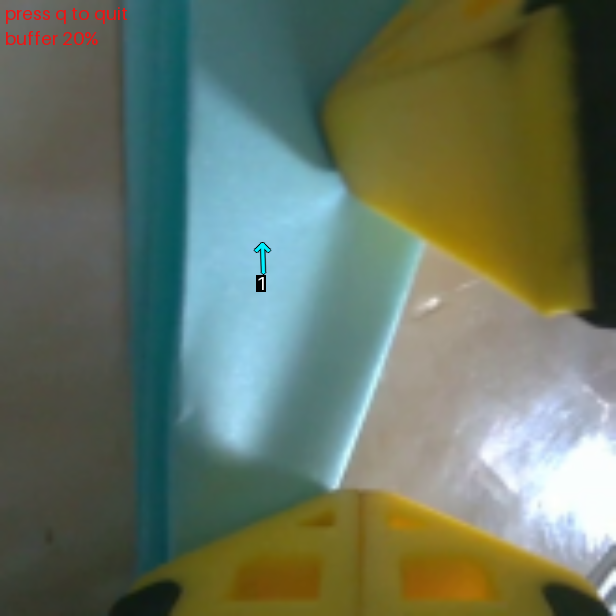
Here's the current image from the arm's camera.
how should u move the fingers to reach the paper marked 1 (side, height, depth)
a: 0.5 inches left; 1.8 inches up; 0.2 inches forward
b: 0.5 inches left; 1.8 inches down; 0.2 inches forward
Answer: a
